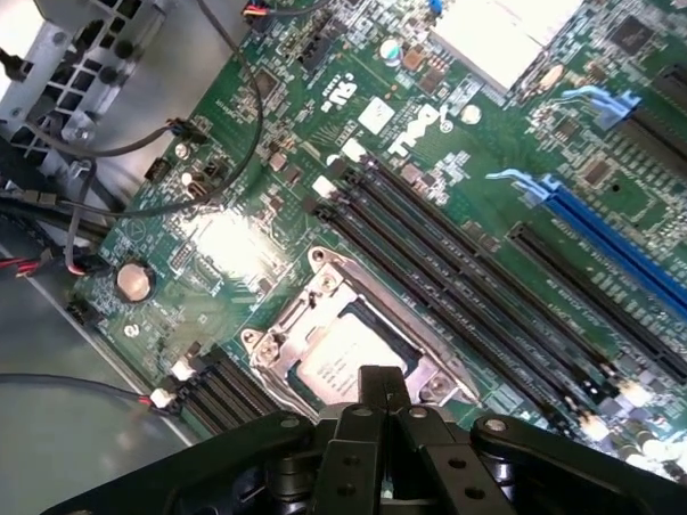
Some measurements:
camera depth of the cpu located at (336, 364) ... 8.3 inches
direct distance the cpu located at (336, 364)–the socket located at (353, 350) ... 0.4 inches
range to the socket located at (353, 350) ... 8.2 inches
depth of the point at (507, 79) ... 7.1 inches
